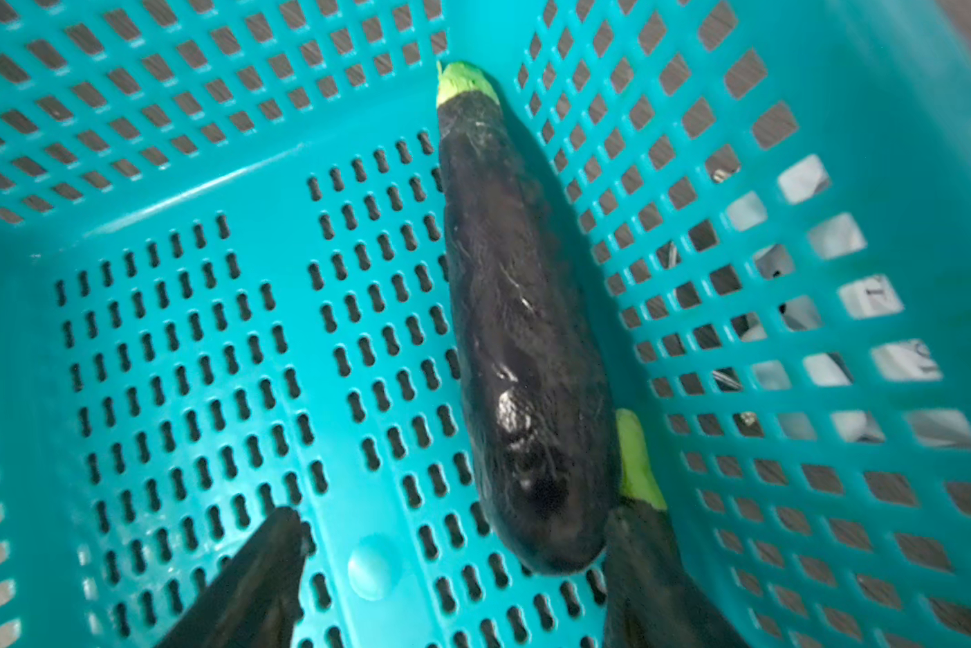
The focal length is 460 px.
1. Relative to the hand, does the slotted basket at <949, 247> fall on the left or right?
right
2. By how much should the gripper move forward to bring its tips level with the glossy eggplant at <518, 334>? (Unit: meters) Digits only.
0.04
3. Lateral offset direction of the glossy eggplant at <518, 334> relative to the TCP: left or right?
right
